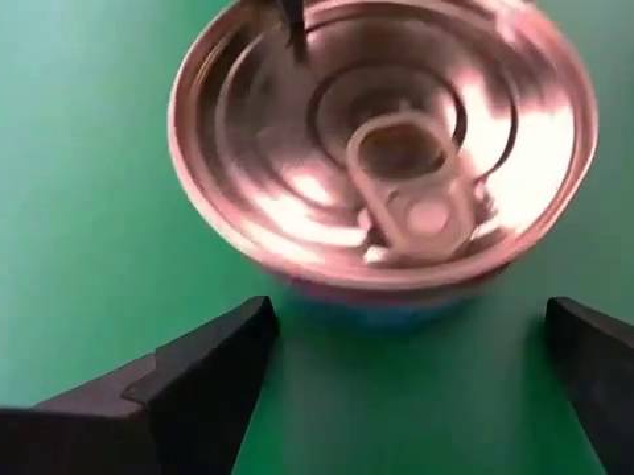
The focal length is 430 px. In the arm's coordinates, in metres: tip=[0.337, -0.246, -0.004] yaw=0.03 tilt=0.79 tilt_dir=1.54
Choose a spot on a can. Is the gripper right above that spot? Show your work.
Can: pixel (381, 145)
Spot straight below the gripper: (410, 316)
Error right in the image ≈ -0.010 m
Error up in the image ≈ 0.025 m
Image right, in the arm's axes = (cos(yaw), sin(yaw)) = (cos(0.03), sin(0.03)) = (1.000, 0.030)
Image up, in the arm's axes = (-sin(yaw), cos(yaw)) = (-0.030, 1.000)
Move = error right × image right + error up × image up = -0.010 × (1.000, 0.030) + 0.025 × (-0.030, 1.000) = (-0.011, 0.025) m
Target = tip + move = (0.337, -0.246) + (-0.011, 0.025) = (0.326, -0.221) m
Distance to move = √((-0.011)² + 0.025²) = 0.027 m
Lined up (within 0.02 m)? 0.027 ≥ 0.02, so no
